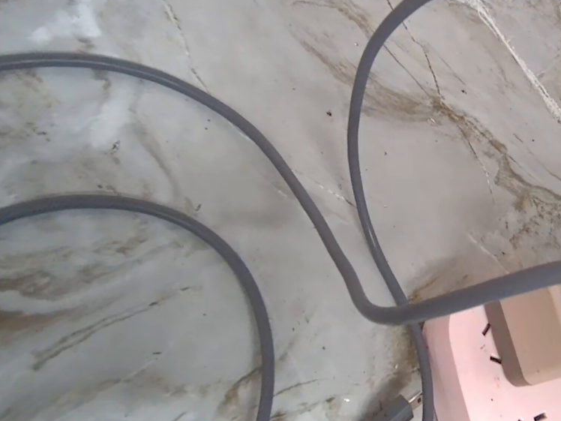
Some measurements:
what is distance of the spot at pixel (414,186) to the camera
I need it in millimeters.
Roughly 269 mm
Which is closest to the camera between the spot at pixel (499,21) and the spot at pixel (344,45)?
The spot at pixel (344,45)
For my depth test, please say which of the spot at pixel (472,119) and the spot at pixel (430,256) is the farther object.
The spot at pixel (472,119)
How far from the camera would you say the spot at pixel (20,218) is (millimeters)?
Roughly 215 mm
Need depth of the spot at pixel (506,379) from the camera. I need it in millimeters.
Roughly 203 mm
